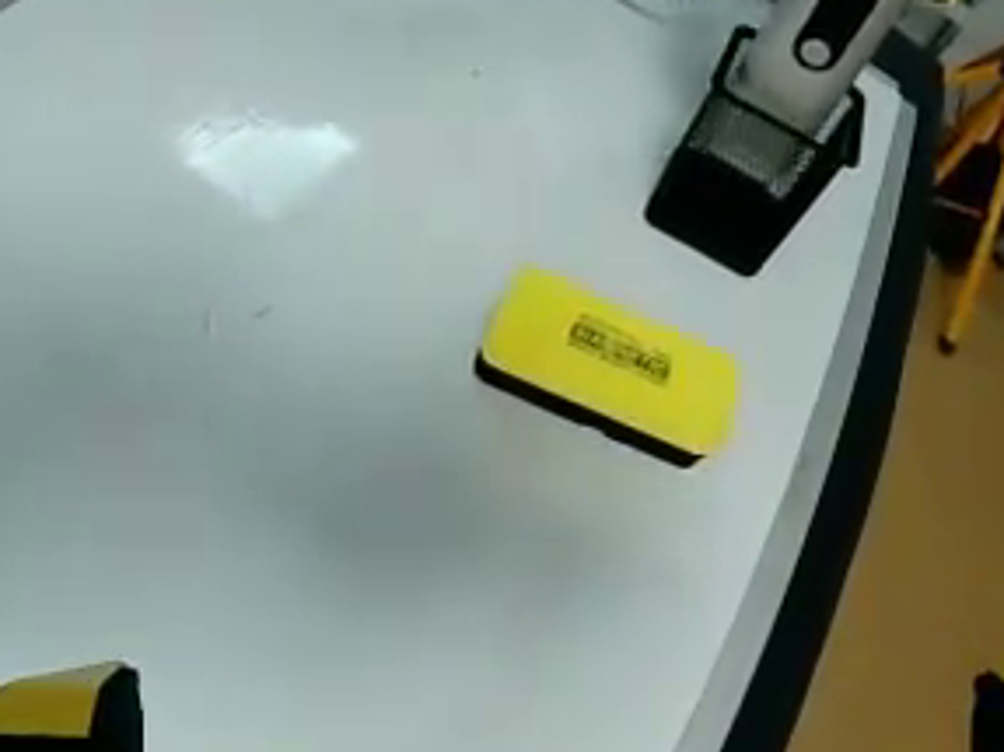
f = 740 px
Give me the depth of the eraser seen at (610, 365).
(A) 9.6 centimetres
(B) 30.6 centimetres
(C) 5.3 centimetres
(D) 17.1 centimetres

B

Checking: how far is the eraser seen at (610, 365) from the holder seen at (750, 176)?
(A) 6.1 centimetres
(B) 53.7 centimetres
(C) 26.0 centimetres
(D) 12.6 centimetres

D

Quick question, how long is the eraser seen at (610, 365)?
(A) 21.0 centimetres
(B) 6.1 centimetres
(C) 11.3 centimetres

C

